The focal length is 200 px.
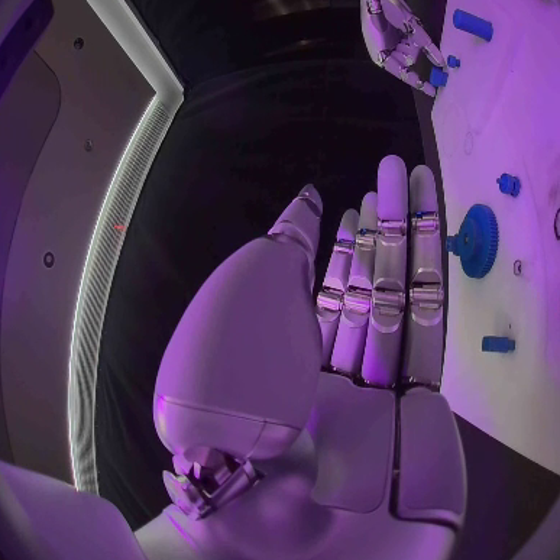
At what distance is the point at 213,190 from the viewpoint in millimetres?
823

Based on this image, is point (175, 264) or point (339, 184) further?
point (175, 264)

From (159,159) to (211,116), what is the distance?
46.7cm

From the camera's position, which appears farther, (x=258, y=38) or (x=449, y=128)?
(x=258, y=38)

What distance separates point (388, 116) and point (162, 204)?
1169 mm

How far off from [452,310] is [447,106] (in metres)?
0.249

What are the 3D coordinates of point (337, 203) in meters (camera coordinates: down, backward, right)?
(-0.199, -0.603, 0.188)

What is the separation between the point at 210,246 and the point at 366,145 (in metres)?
0.676

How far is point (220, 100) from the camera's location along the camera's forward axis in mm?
978

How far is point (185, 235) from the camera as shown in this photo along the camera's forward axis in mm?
834

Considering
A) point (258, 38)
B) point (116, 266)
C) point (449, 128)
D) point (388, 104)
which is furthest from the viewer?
point (116, 266)

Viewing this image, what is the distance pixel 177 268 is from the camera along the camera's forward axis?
813 mm

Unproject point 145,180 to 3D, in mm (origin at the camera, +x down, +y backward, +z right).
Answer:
(-533, -1128, -958)

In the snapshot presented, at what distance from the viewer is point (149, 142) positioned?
1.112m

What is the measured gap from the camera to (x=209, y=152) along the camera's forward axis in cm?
89.6

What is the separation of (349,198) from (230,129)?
2.257 ft

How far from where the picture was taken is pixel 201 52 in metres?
0.922

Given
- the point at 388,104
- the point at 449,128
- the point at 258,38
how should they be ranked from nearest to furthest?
the point at 449,128 < the point at 388,104 < the point at 258,38

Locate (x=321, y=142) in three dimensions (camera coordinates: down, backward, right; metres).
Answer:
(-0.417, -0.663, 0.157)

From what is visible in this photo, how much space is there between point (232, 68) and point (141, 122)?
0.731m

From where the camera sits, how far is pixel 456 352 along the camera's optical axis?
16.8 cm

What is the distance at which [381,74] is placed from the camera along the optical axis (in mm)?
623
